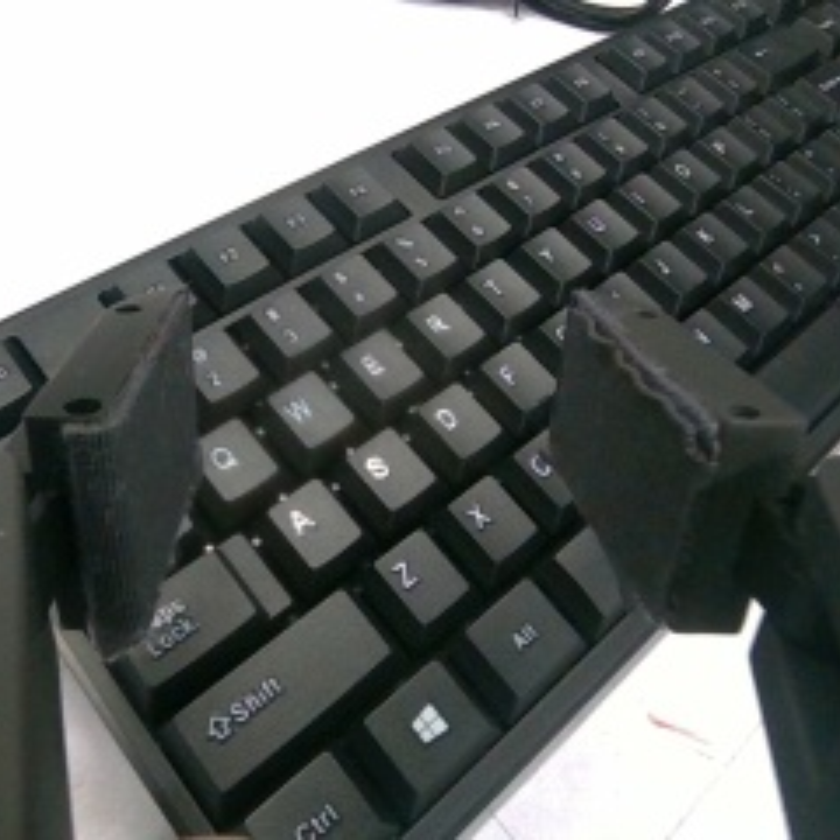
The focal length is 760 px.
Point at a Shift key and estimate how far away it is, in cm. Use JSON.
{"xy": [239, 740], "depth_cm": 11.9}
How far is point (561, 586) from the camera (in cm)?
14.2
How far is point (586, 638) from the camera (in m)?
0.140
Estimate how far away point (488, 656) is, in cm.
13.1
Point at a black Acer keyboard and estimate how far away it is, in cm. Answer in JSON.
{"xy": [775, 169], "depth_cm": 21.0}
